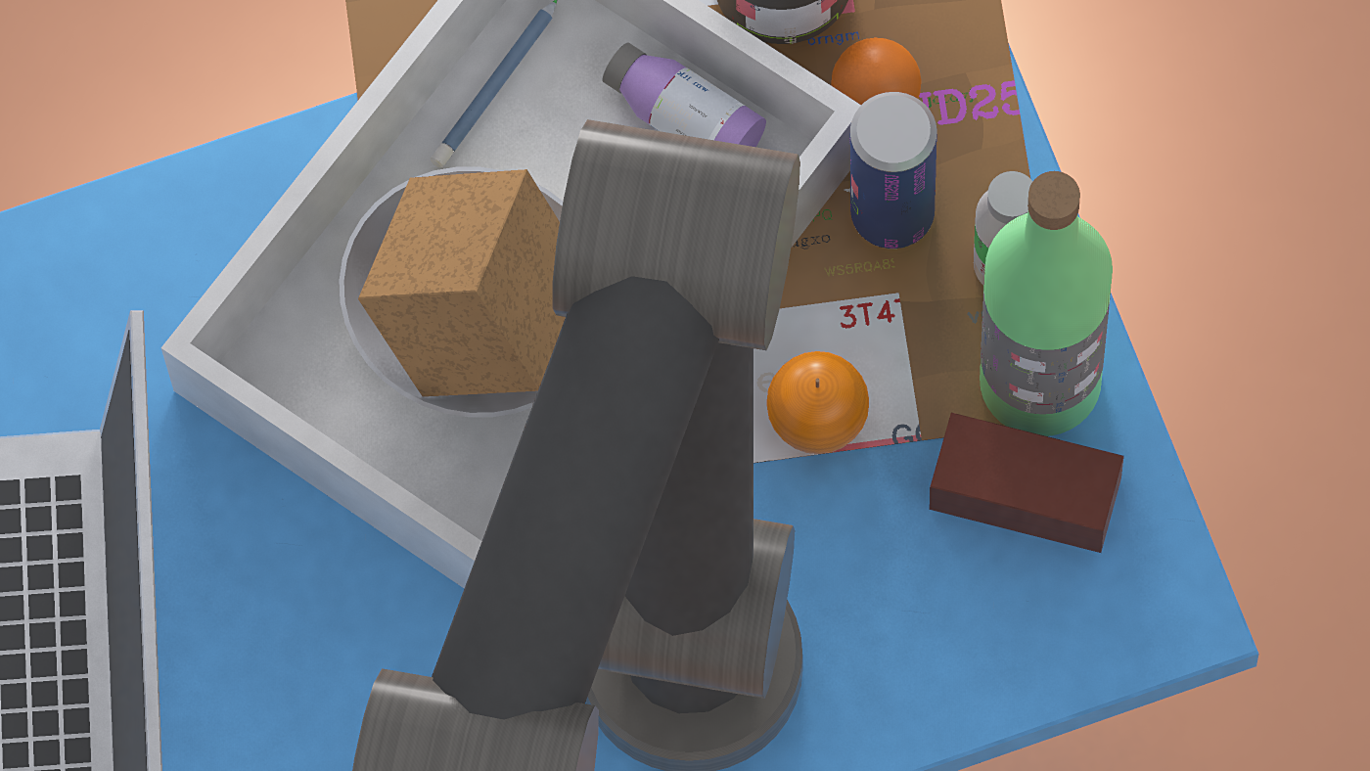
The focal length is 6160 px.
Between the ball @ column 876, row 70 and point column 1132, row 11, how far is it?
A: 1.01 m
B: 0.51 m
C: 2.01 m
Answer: A: 1.01 m
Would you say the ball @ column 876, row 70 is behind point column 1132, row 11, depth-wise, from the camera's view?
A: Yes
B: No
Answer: B: No
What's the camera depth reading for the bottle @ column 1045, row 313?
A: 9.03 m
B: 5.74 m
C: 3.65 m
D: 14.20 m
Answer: C: 3.65 m
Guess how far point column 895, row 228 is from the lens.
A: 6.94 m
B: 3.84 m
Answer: B: 3.84 m
